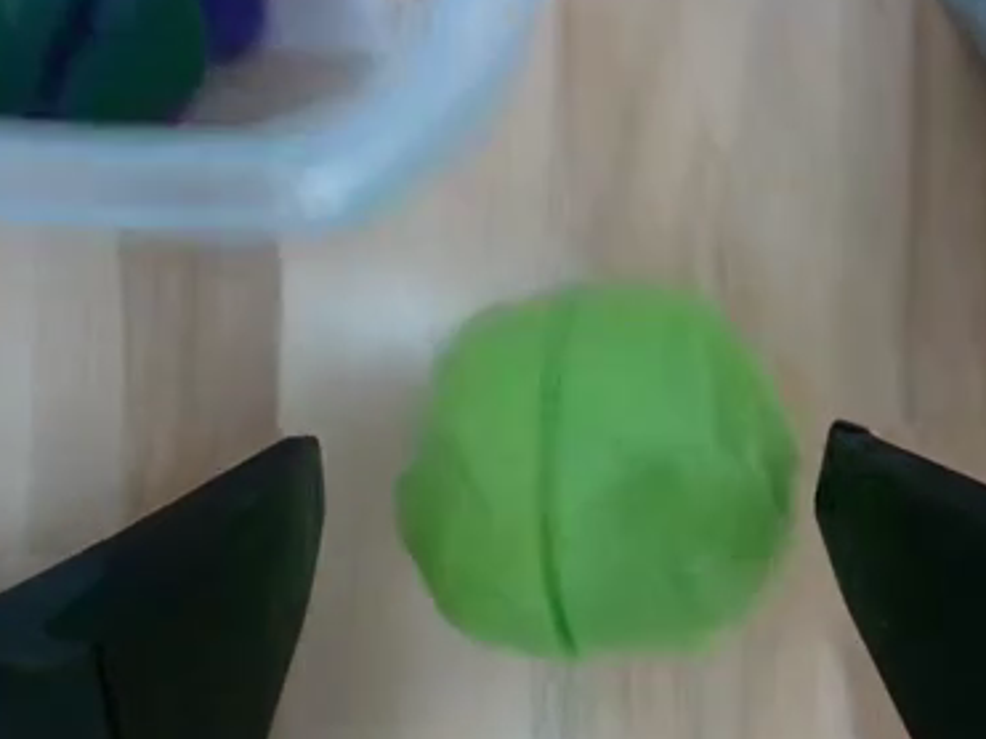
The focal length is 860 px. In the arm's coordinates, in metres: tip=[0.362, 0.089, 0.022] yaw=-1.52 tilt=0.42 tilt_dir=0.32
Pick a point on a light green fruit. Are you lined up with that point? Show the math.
Light green fruit: at (601, 466)
Going straight down, the gripper lands at: (563, 469)
Offset right in the image ≈ 0.005 m
Offset up in the image ≈ 0.002 m
Image right, in the arm's axes = (cos(yaw), sin(yaw)) = (cos(-1.52), sin(-1.52)) = (0.051, -0.999)
Image up, in the arm's axes = (-sin(yaw), cos(yaw)) = (0.999, 0.051)
Move = offset right * image right + offset up * image up = 0.005 * (0.051, -0.999) + 0.002 * (0.999, 0.051) = (0.002, -0.005) m
Target = tip + move = (0.362, 0.089) + (0.002, -0.005) = (0.364, 0.084) m
Distance to move = sqrt(0.002^2 + (-0.005)^2) = 0.005 m
Lined up (within 0.02 m)? 0.005 < 0.02, so yes
